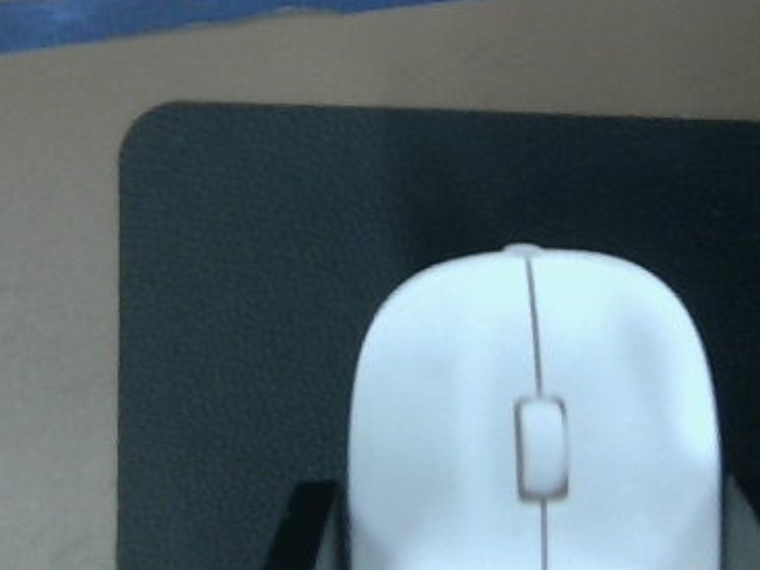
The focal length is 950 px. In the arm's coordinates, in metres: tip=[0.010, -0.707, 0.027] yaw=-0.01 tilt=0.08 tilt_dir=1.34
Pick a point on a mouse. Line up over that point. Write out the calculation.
Mouse: at (535, 453)
Where the gripper would land: (533, 532)
Offset right in the picture ≈ 0.000 m
Offset up in the picture ≈ 0.016 m
Picture right, in the arm's axes = (cos(yaw), sin(yaw)) = (cos(-0.01), sin(-0.01)) = (1.000, -0.010)
Picture up, in the arm's axes = (-sin(yaw), cos(yaw)) = (0.010, 1.000)
Move = offset right × picture right + offset up × picture up = 0.000 × (1.000, -0.010) + 0.016 × (0.010, 1.000) = (0.000, 0.016) m
New position = tip + move = (0.010, -0.707) + (0.000, 0.016) = (0.010, -0.691) m
Length of the move = √(0.000² + 0.016²) = 0.016 m
Lined up before the move (within 0.02 m)? 0.016 < 0.02, so yes
